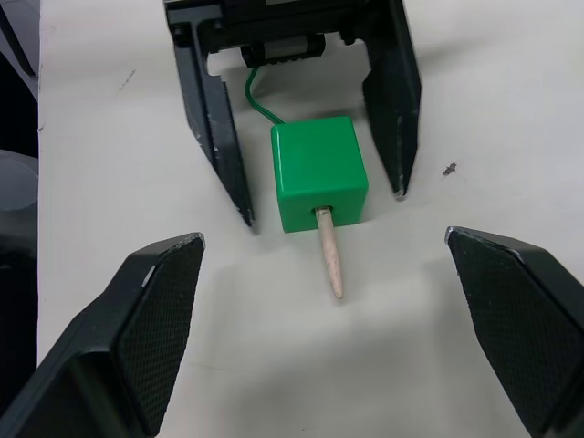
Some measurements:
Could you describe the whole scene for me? A green cube with a thin wooden stick poking out of it sits over a white surface, between the open black fingers of a gripper. Two more dark, textured gripper fingers reach in from the bottom corners. There are a few small dark marks on the surface, and a dark area runs along the left edge.
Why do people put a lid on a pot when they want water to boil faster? The lid traps heat and steam, so less energy escapes and the water warms up more quickly.
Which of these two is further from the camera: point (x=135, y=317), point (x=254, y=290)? point (x=254, y=290)
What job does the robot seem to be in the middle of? Two grippers seem to be positioned around a small object, perhaps to pick it up or pass it between them.
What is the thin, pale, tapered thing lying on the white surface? It looks like a small wooden stick or peg with a narrowed tip.
